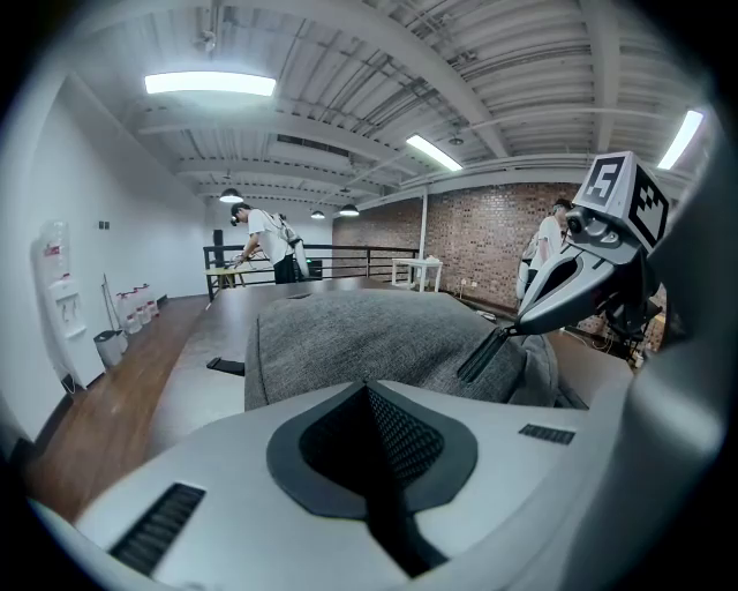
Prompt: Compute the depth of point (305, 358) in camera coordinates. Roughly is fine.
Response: Maybe 12 centimeters.

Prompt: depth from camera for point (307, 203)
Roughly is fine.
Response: Its depth is about 551 centimeters.

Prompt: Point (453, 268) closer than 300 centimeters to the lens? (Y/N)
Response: N

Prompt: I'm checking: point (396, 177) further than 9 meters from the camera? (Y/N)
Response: N

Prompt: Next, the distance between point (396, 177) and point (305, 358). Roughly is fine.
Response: Straight line: 490 centimeters.

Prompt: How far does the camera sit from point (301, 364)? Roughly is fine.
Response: Its depth is about 12 centimeters.

